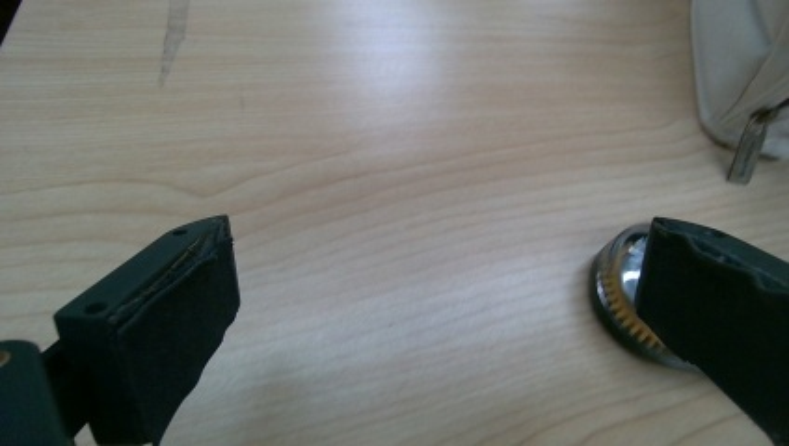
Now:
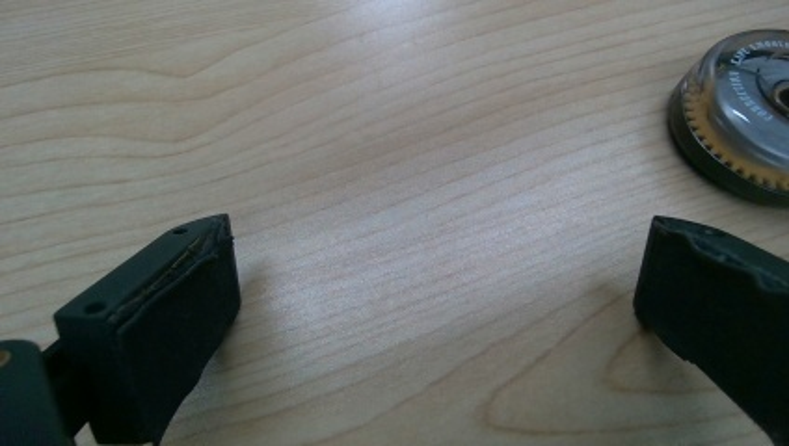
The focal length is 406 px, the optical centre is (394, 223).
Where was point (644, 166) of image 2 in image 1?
[568, 318]
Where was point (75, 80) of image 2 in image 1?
[111, 188]
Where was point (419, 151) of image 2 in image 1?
[392, 287]
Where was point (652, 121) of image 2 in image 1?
[577, 280]
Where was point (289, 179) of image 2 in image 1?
[283, 300]
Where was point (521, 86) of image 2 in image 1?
[479, 238]
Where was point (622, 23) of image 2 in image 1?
[563, 191]
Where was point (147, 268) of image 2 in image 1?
on the gripper
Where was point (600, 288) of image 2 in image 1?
[523, 423]
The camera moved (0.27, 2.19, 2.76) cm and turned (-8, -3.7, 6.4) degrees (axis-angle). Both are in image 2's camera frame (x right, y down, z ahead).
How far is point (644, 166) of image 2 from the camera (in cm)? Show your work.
In image 1: (568, 318)
Lens distortion: small
Without the rotation = (568, 318) rotated by (8, 3.7, -6.4) degrees = (603, 240)
Disparity in y = 240 - 166 = 74 px
Pixels from centre = 240 - 223 = 17 px
Depth = (focal length × move down - pixels from centre × move ahead) / disparity = (406 × 2.19 - 17 × 2.76) / 74 = (889.14 - 46.92) / 74 = 842.22 / 74 = 11.4 cm
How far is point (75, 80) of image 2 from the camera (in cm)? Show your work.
In image 1: (111, 188)
Lens distortion: small
Without the rotation = (111, 188) rotated by (8, 3.7, -6.4) degrees = (139, 163)
Disparity in y = 163 - 80 = 83 px
Pixels from centre = 163 - 223 = -60 px
Depth = (focal length × move down - pixels from centre × move ahead) / disparity = (406 × 2.19 - (-60) × 2.76) / 83 = (889.14 - (-165.6)) / 83 = 1054.74 / 83 = 12.7 cm
